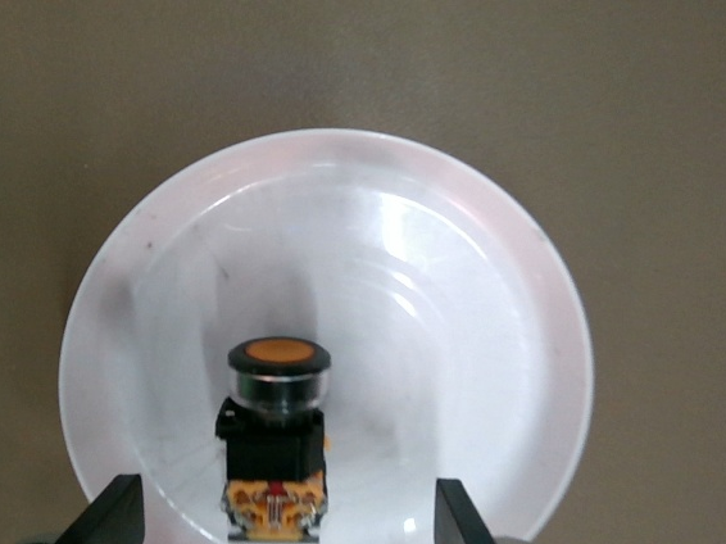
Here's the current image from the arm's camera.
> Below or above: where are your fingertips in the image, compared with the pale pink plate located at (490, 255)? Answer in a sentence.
The fingertips appear below the pale pink plate located at (490, 255) in the image.
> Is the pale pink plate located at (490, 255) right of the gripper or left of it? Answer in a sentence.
Relative to my fingers, the pale pink plate located at (490, 255) is on my right.
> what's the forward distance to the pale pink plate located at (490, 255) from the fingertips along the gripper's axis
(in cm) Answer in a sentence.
The gripper's remaining advance to be level with the pale pink plate located at (490, 255) is 1.3 centimeters.
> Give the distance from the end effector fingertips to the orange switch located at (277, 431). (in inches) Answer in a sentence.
Measured at the fingertips, my distance to the orange switch located at (277, 431) is 0.9 inches.
